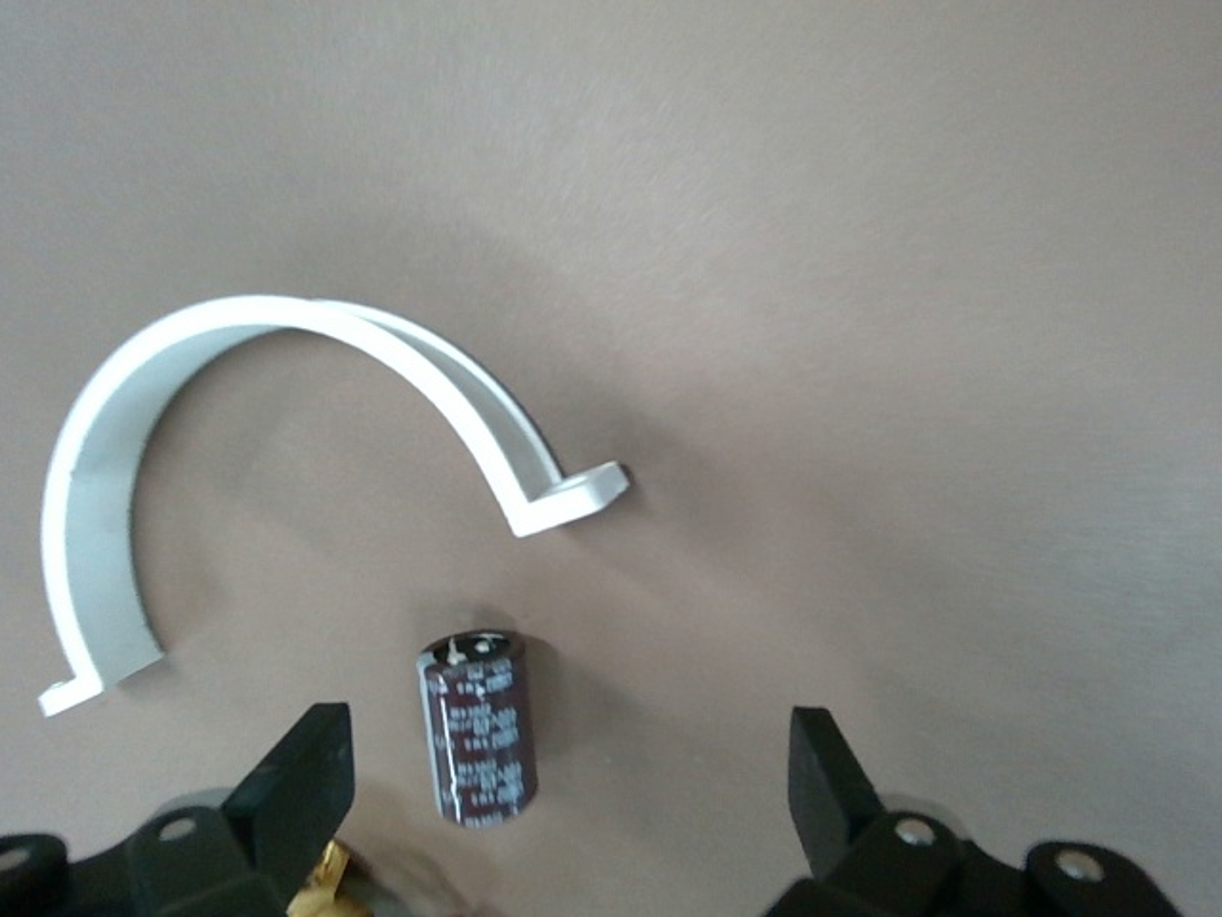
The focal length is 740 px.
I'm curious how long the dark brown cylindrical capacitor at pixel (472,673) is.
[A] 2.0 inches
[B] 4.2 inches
A
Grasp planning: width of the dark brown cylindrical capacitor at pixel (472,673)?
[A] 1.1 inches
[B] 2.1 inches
A
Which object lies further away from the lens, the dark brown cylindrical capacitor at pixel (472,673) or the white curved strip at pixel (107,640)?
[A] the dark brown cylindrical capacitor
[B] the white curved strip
B
